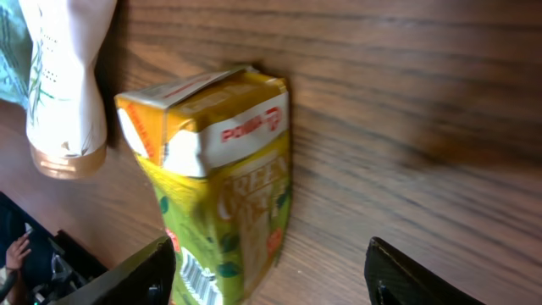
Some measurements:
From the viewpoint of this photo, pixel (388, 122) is 104 mm away.
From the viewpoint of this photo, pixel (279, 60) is 116 mm away.
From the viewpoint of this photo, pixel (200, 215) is 99 mm away.
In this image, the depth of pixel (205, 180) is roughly 91 mm.
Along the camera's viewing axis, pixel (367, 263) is 95 mm out.
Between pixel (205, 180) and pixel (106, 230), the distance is 324 mm.
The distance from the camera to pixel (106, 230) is 342 mm.
